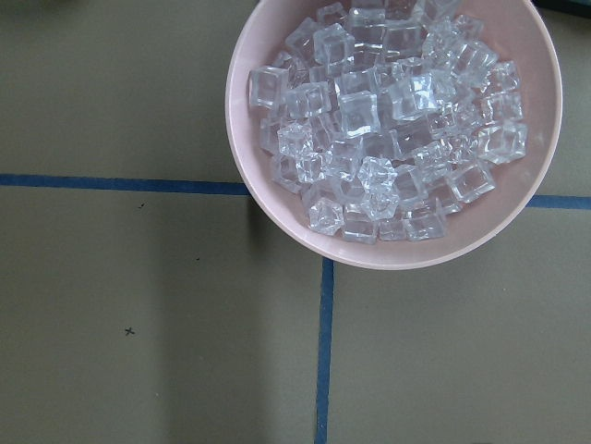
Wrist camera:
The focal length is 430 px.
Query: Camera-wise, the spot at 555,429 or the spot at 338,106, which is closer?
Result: the spot at 338,106
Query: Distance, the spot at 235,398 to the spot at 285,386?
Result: 0.044 metres
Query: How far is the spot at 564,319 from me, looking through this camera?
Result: 0.354 metres
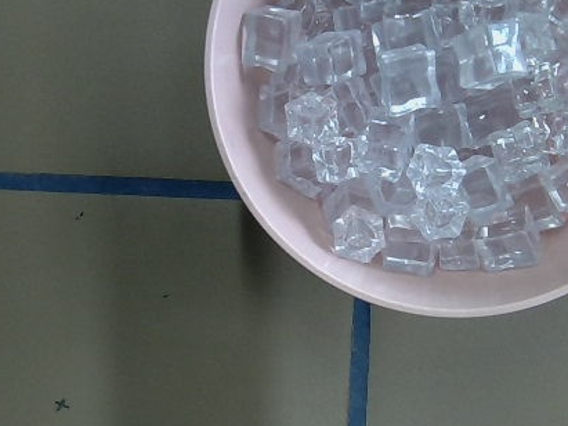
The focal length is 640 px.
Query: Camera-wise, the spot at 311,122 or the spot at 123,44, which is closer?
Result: the spot at 311,122
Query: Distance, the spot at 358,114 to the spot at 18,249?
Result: 0.209 metres
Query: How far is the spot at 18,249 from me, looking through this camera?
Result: 0.368 metres
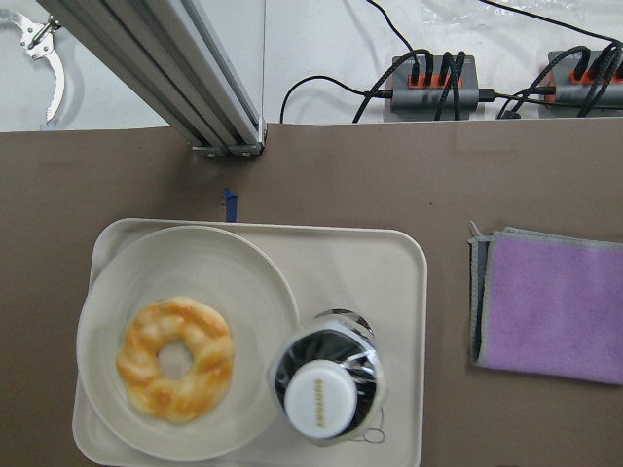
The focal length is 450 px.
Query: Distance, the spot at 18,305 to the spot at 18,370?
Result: 0.061 metres
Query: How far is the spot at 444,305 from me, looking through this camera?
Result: 0.397 metres
